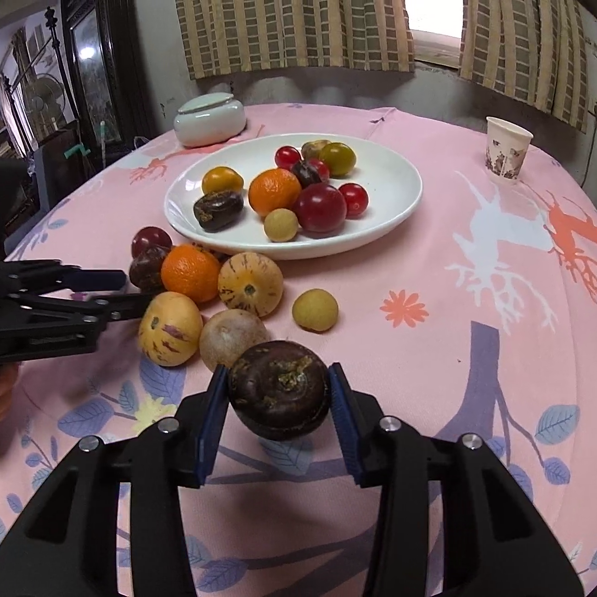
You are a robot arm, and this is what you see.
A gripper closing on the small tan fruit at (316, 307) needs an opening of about 1 inch.
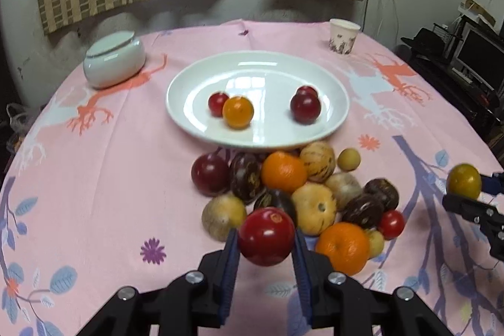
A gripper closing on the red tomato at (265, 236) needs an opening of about 1 inch.
